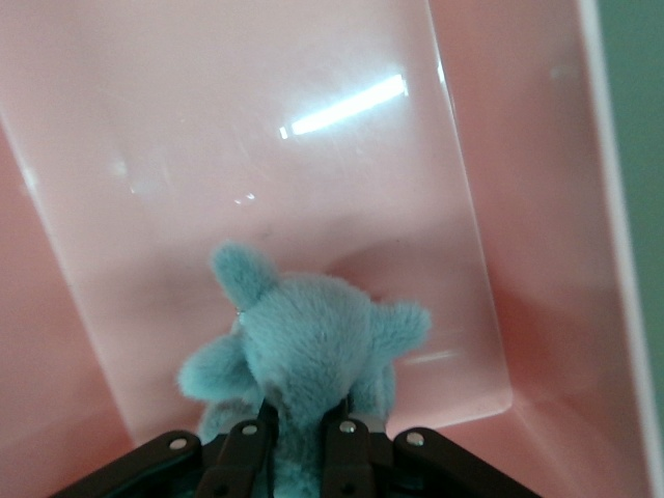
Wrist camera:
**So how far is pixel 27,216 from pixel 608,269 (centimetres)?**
approx. 25.2 cm

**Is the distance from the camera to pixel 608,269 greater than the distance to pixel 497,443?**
nope

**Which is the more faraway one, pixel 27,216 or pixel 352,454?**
pixel 27,216

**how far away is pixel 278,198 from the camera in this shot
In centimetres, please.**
approx. 20.0 cm

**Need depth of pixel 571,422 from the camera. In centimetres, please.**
approx. 15.6 cm

